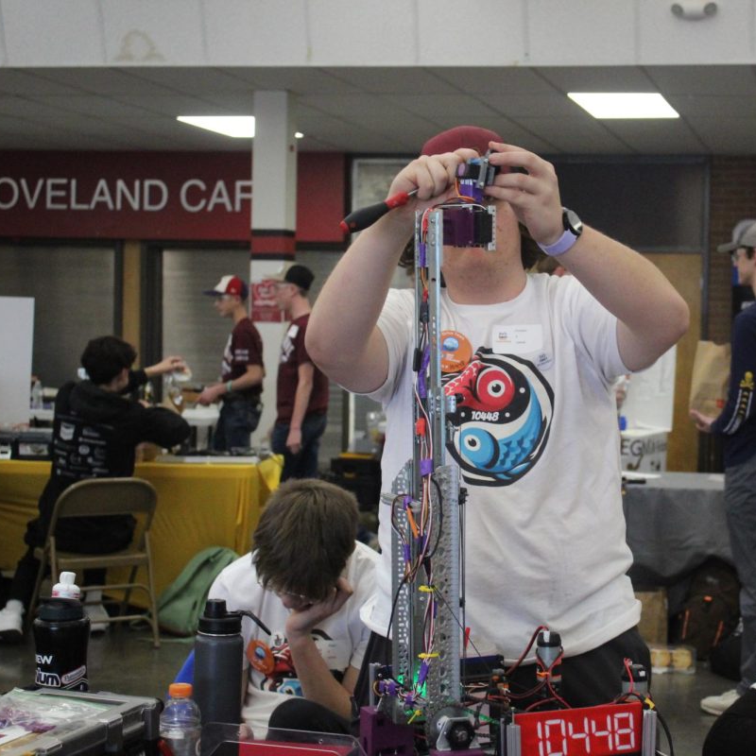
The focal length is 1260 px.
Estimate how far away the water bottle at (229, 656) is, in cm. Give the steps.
Endpoints: (241, 609), (204, 725)
Actual span ~ 16.7 cm
Span in the image = sqrt((241 - 204)**2 + (725 - 609)**2) = 122 px
Depth = focal length * actual span / span in the image = 1260 * 16.7 / 122 = 172.5 cm
